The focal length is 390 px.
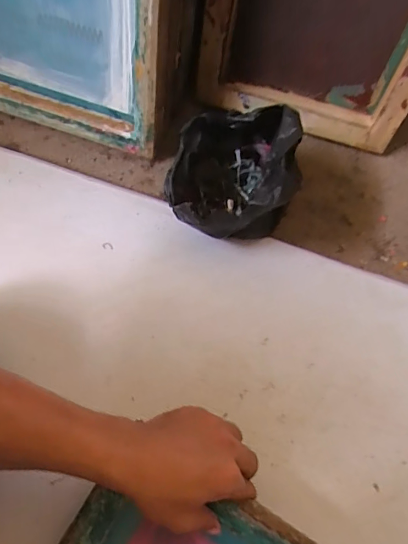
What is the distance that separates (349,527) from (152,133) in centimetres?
51.8

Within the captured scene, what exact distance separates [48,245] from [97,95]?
23.1 centimetres

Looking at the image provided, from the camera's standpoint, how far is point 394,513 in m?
0.401

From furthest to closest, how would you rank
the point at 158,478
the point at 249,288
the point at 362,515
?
1. the point at 249,288
2. the point at 362,515
3. the point at 158,478

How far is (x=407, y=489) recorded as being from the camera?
41.2 centimetres

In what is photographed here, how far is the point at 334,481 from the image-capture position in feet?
1.354

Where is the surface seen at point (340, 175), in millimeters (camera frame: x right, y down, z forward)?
(206, -146, 591)

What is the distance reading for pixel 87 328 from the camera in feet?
1.521

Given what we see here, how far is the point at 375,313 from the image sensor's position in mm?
478

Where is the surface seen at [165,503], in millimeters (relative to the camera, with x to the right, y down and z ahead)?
(-31, 189, 320)

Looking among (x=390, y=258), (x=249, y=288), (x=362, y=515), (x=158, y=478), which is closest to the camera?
(x=158, y=478)

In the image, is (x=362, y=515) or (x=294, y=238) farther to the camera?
(x=294, y=238)

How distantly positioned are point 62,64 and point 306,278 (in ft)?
1.495

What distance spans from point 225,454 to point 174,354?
0.469ft

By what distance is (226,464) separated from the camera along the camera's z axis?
1.095ft

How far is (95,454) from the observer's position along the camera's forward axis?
0.309 metres

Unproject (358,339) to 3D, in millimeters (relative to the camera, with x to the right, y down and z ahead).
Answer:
(183, 81, 465)

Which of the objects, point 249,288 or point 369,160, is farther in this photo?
point 369,160

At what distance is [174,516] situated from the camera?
1.061 feet

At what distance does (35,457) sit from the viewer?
29.8 centimetres

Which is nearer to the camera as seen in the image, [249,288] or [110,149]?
[249,288]

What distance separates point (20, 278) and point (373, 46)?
64.7 centimetres

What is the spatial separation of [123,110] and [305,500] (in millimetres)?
544
